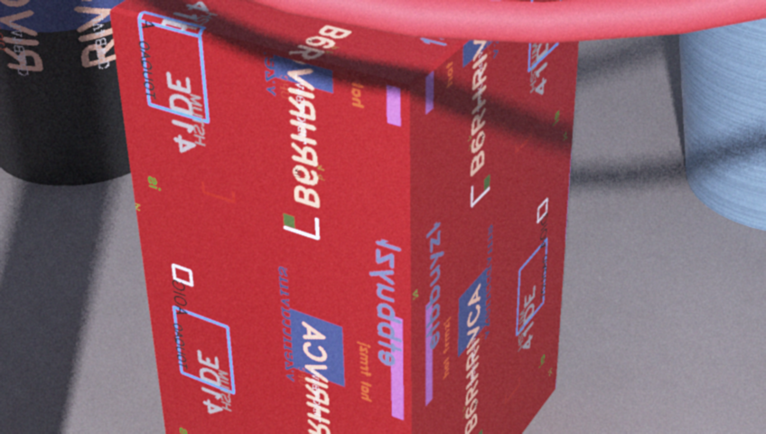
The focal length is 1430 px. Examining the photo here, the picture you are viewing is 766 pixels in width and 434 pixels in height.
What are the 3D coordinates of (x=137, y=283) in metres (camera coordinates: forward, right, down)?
(0.418, -0.072, 0.019)

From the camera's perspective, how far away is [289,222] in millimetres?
284

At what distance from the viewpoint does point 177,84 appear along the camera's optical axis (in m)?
0.28

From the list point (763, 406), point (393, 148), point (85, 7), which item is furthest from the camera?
point (85, 7)

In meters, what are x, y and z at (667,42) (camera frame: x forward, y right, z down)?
(0.542, 0.108, -0.066)

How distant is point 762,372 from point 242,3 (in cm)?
18.2

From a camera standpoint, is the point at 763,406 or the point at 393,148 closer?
the point at 393,148

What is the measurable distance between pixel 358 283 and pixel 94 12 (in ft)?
0.62

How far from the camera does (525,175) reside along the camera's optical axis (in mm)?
313

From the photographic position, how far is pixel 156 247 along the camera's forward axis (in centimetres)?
30.9

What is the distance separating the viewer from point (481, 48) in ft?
0.90

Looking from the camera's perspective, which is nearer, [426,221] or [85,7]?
[426,221]

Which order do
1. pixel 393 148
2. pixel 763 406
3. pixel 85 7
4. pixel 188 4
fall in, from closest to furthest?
1. pixel 393 148
2. pixel 188 4
3. pixel 763 406
4. pixel 85 7

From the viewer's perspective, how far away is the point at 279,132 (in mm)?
273

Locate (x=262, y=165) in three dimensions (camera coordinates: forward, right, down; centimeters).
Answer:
(28.0, -2.4, -1.0)

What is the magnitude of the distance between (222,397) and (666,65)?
0.870 ft

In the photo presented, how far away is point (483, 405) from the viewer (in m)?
0.33

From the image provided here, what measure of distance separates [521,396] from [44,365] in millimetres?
131

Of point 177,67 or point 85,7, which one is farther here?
point 85,7

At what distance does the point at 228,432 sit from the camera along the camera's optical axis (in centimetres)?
32.9

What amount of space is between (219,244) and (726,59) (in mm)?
178

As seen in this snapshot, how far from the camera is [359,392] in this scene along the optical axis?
298mm

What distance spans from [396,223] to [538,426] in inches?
4.49
